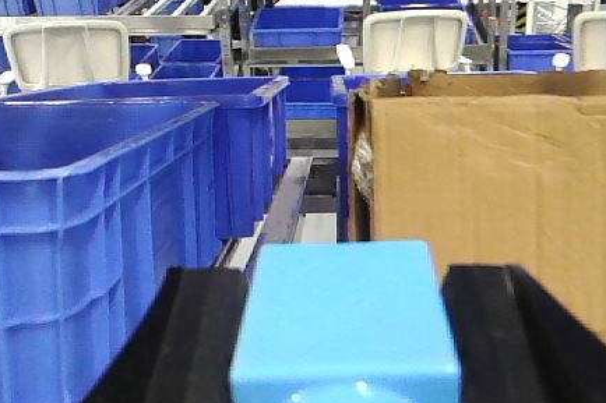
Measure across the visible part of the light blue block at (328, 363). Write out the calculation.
Actual size ~ 2.7 cm
Edges: (232, 363), (457, 363)
Apparent size = 457 - 232 = 225 px
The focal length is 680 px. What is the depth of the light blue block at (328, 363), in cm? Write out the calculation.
Distance from the camera = focal length * actual size / apparent size = 680 * 2.7 / 225 = 8.2 cm
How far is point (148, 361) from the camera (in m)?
0.083
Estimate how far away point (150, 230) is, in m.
0.469
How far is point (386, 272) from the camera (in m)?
0.098
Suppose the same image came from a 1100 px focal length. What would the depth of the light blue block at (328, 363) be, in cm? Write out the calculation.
Distance from the camera = focal length * actual size / apparent size = 1100 * 2.7 / 225 = 13.2 cm
